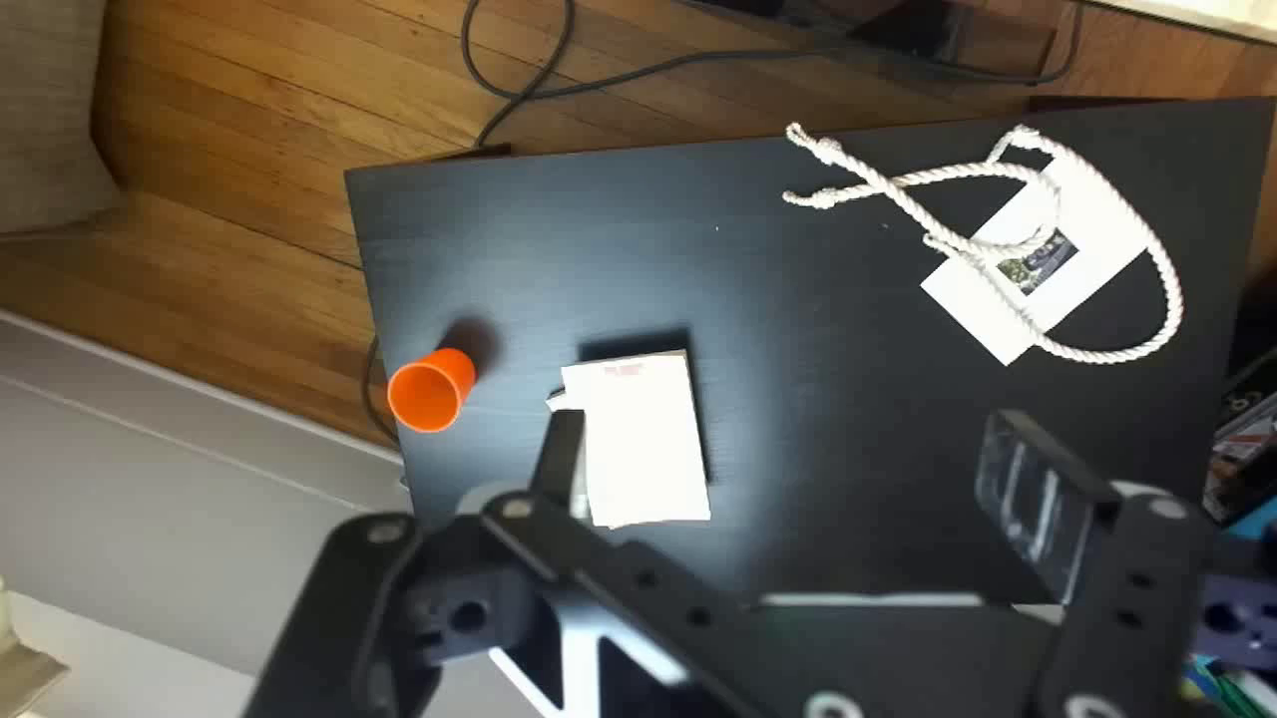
1. Nudge the upright orange cup a little leftward in the picture: are the books and the upright orange cup then closer together or further apart?
further apart
2. Should the operator aim the camera further right or left to frame the upright orange cup in the middle?
left
